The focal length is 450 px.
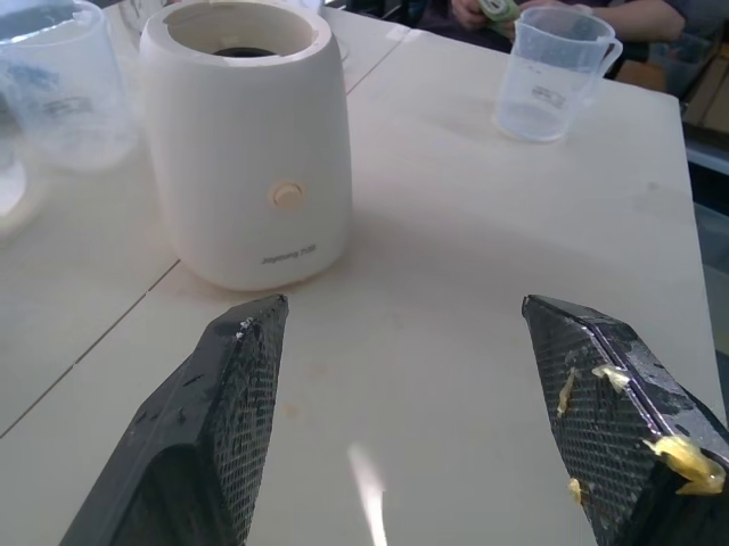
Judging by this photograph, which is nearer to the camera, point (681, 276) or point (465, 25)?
point (681, 276)

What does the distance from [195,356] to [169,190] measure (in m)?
0.22

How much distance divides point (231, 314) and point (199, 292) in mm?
239

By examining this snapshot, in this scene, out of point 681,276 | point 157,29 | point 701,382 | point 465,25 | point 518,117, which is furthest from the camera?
point 465,25

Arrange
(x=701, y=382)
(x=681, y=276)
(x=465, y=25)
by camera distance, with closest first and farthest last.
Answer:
1. (x=701, y=382)
2. (x=681, y=276)
3. (x=465, y=25)

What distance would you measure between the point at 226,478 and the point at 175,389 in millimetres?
14

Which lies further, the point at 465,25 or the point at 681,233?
the point at 465,25

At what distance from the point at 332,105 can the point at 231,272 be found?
0.12 m

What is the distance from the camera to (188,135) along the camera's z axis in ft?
0.78

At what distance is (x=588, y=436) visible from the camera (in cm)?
7.3

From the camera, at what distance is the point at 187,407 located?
0.06 meters

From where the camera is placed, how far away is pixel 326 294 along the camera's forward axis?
12.39 inches

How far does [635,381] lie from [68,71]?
0.41 m

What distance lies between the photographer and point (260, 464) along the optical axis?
0.263ft

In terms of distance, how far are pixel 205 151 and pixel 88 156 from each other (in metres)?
0.21

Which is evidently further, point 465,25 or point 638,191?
point 465,25

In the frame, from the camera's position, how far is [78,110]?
0.36 m

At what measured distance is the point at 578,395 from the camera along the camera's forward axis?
7.7 cm

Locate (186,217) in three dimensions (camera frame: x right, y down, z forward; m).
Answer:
(-0.105, -0.034, 0.270)

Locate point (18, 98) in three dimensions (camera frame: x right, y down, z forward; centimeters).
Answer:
(-26.2, -13.5, 34.2)

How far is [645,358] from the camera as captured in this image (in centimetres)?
6.9

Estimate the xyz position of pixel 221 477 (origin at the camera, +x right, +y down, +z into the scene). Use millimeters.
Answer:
(-19, 28, 62)

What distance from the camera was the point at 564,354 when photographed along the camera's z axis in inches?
3.22
